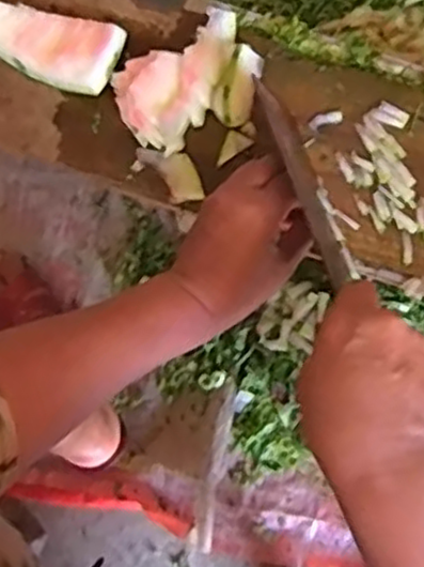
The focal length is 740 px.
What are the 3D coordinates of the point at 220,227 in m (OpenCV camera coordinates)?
(0.006, -0.037, 0.483)

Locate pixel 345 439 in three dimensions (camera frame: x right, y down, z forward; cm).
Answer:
(6.4, 7.4, 35.7)

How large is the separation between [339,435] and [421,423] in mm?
41

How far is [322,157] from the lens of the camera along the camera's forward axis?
561 mm

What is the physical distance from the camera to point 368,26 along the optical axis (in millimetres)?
688

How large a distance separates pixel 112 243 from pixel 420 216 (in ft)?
1.179

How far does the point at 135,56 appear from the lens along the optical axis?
0.576 metres

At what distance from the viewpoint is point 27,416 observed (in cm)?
38.7

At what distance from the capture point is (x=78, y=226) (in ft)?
2.623

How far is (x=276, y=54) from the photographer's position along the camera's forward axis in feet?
1.907

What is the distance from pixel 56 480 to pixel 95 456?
0.084m

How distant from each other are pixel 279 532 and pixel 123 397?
0.199 metres

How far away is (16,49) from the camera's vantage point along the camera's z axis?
1.891ft

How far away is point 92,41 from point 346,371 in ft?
1.134

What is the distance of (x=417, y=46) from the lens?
2.132 ft

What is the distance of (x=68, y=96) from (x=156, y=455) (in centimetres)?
35.6

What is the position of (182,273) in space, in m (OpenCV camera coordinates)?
(-0.019, -0.007, 0.488)

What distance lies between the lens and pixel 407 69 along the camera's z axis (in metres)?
0.579
